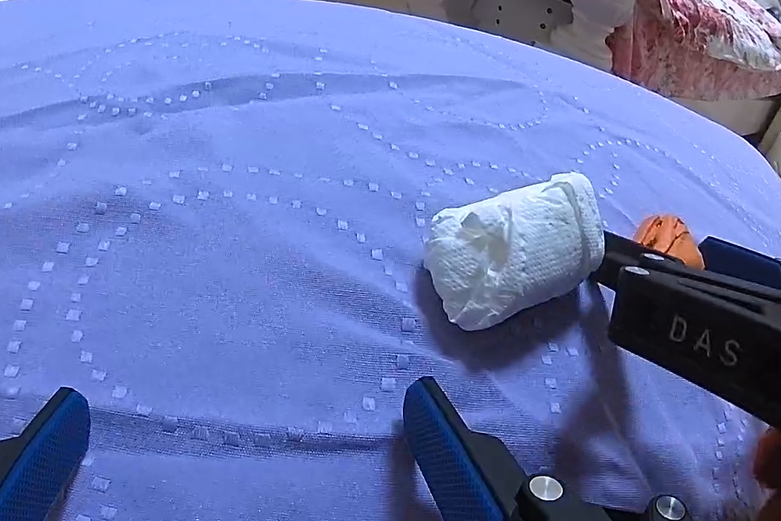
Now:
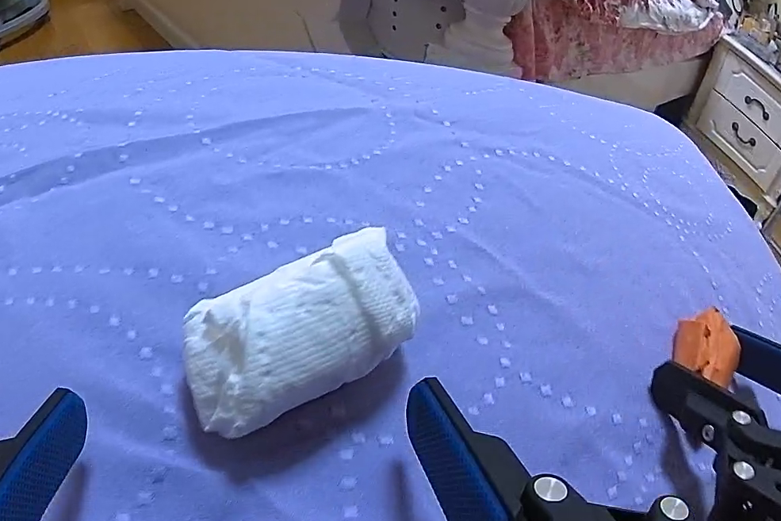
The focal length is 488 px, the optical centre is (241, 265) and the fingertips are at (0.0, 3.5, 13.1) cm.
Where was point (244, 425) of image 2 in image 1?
[497, 315]
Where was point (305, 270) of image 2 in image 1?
[544, 192]
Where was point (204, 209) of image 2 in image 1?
[405, 142]
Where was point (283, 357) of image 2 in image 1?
[535, 257]
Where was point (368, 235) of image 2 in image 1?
[578, 176]
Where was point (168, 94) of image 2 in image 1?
[343, 40]
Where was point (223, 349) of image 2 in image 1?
[483, 247]
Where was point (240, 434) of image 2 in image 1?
[489, 324]
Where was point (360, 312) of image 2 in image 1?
[580, 234]
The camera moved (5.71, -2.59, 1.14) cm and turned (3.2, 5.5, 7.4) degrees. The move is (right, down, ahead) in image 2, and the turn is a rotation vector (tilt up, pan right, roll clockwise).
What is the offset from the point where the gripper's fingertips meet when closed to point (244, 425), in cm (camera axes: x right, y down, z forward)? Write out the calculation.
Same point in image 1: (497, 315)
Lens distortion: too large to triangulate
Estimated depth ≈ 11.2 cm
Right of the camera = (x - centre x) × depth / focal length = (244 - 241) × 11.2 / 488 = 0.1 cm
Down from the camera = (y - centre y) × depth / focal length = (425 - 265) × 11.2 / 488 = 3.7 cm
From the fingertips = (right, down, depth) - fingertips = (0.1, 3.7, 11.2) - (0.0, 3.5, 13.1) = (0.1, 0.2, -1.9) cm
Between the fingers? yes
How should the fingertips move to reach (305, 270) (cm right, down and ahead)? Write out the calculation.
Same point in image 1: (544, 192)
Lens distortion: too large to triangulate
Estimated depth ≈ 11.7 cm
Right of the camera = (x - centre x) × depth / focal length = (305 - 241) × 11.7 / 488 = 1.5 cm
Down from the camera = (y - centre y) × depth / focal length = (270 - 265) × 11.7 / 488 = 0.1 cm
From the fingertips = (right, down, depth) - fingertips = (1.5, 0.1, 11.7) - (0.0, 3.5, 13.1) = (1.5, -3.4, -1.4) cm
Between the fingers? no
